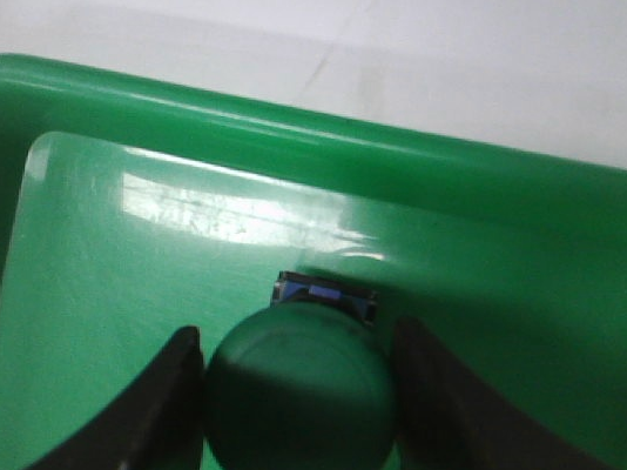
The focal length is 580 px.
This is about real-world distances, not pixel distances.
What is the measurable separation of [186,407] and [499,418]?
4.8 cm

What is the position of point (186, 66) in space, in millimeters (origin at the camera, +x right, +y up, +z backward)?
(-44, 58, -194)

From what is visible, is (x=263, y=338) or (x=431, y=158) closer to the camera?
(x=263, y=338)

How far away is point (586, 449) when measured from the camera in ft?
0.59

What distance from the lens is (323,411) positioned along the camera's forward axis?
108mm

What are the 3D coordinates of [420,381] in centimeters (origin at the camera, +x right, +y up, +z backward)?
(1.7, -2.3, -9.4)

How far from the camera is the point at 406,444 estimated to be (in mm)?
106

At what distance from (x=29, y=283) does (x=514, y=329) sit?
0.17 meters

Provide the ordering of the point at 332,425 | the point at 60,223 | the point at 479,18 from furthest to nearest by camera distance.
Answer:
the point at 60,223, the point at 479,18, the point at 332,425

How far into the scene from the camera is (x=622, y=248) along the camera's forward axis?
17.3 cm

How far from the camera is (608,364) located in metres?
0.18

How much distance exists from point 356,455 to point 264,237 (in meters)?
0.10

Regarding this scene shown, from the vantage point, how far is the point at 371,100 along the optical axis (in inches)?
7.30

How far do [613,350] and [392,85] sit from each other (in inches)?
4.10

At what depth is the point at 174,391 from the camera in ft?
0.29

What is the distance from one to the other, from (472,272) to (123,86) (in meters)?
0.12

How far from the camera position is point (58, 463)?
0.231ft

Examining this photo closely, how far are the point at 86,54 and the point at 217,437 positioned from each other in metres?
0.15

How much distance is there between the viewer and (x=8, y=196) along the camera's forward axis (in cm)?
20.1

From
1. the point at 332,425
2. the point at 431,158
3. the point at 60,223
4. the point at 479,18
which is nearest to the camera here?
the point at 332,425

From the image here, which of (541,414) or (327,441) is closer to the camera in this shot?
(327,441)

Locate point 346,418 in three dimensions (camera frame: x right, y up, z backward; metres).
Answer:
(0.006, -0.033, -0.107)

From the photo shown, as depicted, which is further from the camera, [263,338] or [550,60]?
[550,60]
